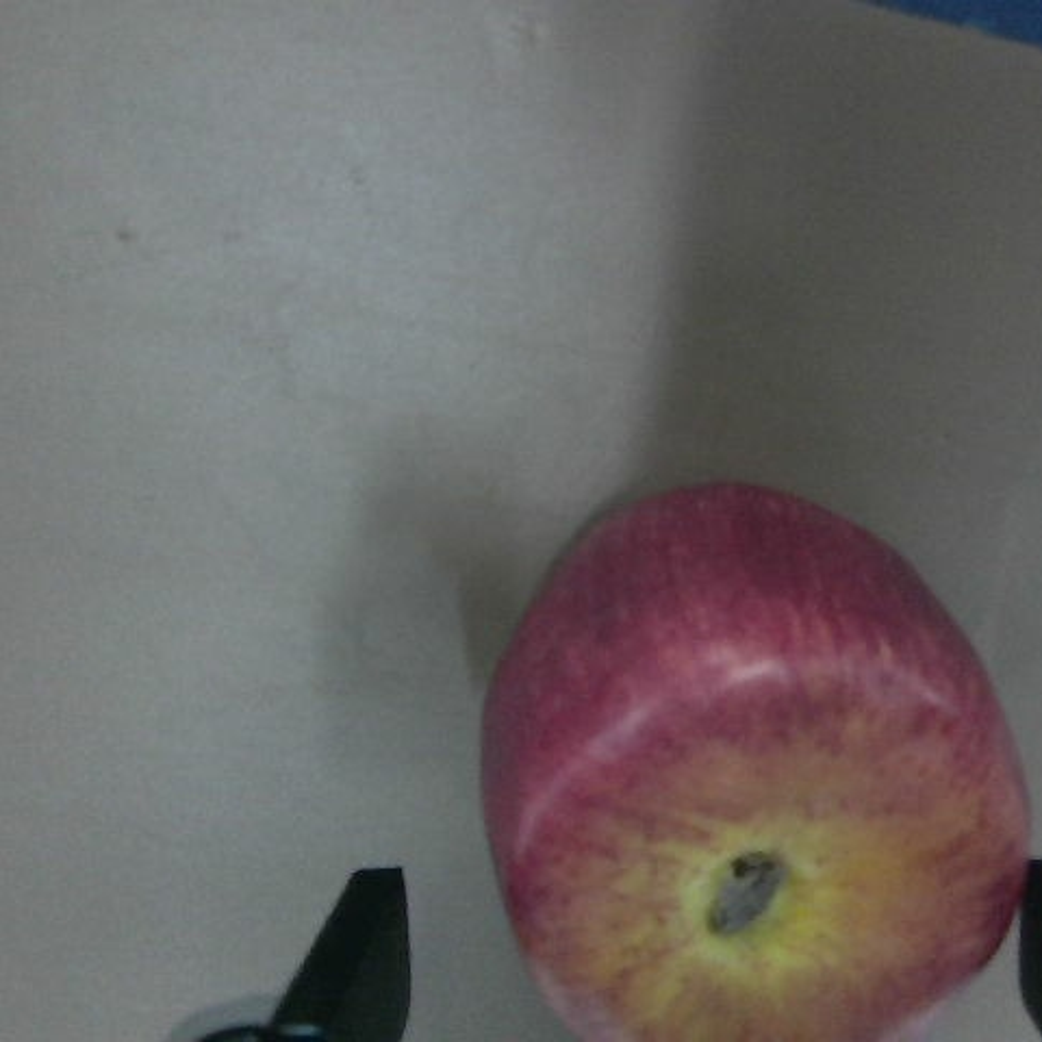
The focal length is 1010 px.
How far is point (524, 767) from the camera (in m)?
0.12
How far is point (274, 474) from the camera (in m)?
0.16
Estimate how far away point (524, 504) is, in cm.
16.4
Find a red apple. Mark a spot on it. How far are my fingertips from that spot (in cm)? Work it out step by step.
Where the fingertips would meet: at (706, 886), depth ≈ 16.0 cm
Red apple: at (756, 804), depth ≈ 11.4 cm
Ahead = object depth - fingertip depth = 11.4 - 16.0 = -4.6 cm
Right of the fingertips ≈ 0.2 cm
Down from the fingertips ≈ -2.6 cm
Straight-line distance = √(ahead² + right² + down²) = √((-4.6)² + 0.2² + (-2.6)²) = 5.3 cm
